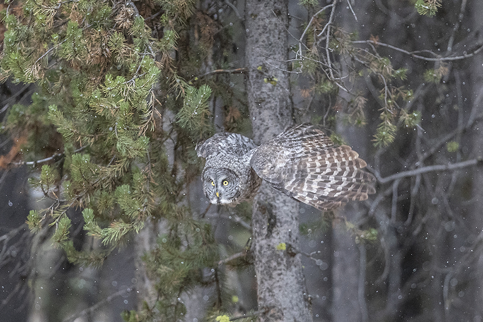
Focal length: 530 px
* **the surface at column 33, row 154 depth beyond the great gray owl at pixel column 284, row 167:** 0.4 metres.
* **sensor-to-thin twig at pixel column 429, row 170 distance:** 2.3 metres.
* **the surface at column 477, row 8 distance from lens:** 2.4 metres.
